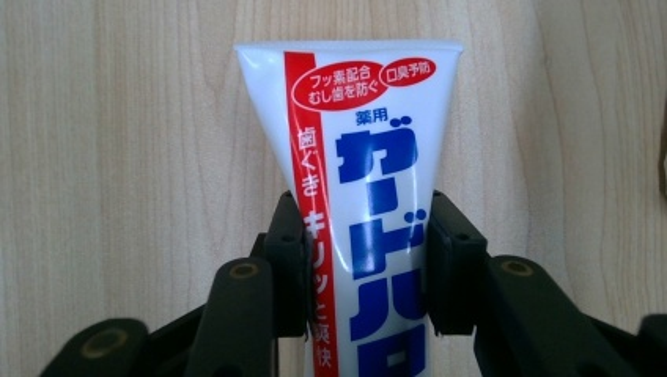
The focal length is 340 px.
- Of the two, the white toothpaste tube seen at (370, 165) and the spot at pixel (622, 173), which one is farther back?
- The spot at pixel (622, 173)
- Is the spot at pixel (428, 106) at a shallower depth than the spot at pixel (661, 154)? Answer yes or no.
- Yes
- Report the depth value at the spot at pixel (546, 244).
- 12.2 cm
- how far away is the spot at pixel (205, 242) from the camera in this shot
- 11.6 cm
